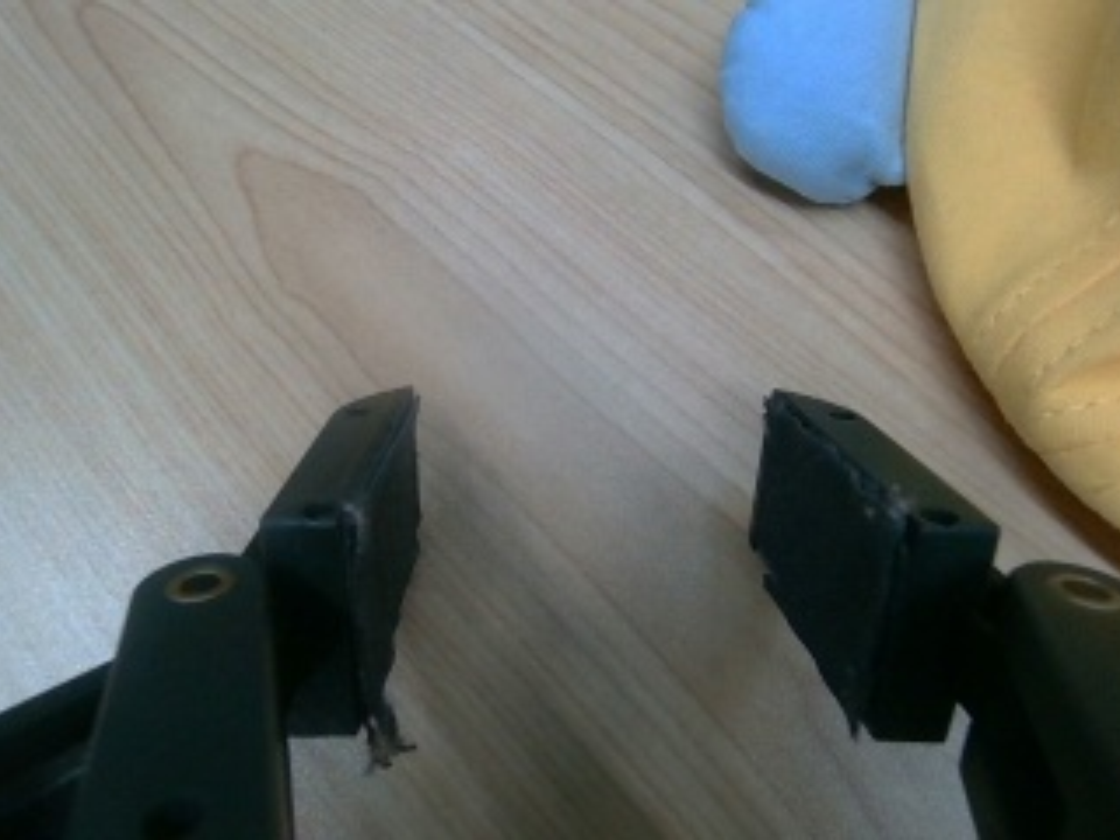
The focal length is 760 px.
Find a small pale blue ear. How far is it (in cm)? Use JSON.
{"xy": [817, 61], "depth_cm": 12.1}
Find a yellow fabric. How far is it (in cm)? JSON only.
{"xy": [1083, 96], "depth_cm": 10.8}
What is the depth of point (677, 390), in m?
0.120
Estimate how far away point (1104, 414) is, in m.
0.097
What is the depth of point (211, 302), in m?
0.127
